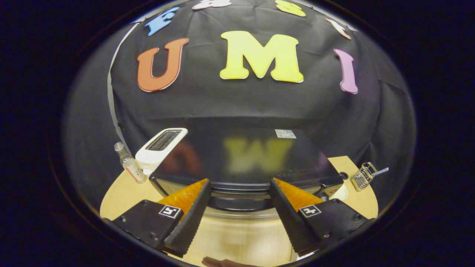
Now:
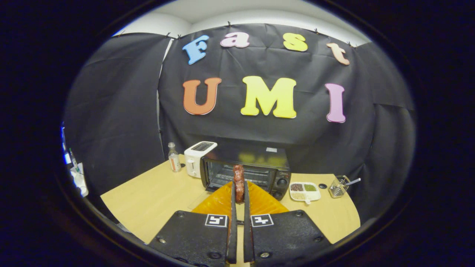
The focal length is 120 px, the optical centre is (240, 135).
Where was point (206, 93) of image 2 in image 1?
[166, 59]
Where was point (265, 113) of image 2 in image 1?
[259, 75]
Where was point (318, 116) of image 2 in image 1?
[331, 83]
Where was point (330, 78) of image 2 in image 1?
[337, 45]
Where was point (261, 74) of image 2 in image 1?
[249, 29]
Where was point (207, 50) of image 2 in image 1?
[173, 18]
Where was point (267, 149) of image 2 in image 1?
[277, 133]
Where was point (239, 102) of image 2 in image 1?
[218, 62]
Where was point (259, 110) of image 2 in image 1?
[249, 71]
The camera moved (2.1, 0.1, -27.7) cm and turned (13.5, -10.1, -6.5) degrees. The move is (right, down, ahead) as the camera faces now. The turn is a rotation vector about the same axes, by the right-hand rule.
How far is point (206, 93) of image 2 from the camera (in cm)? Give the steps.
In image 1: (166, 59)
Lens distortion: too large to triangulate
Depth by eye ≈ 76.6 cm
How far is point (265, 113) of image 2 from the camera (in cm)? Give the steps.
In image 1: (259, 75)
Lens distortion: too large to triangulate
Depth by eye ≈ 72.3 cm
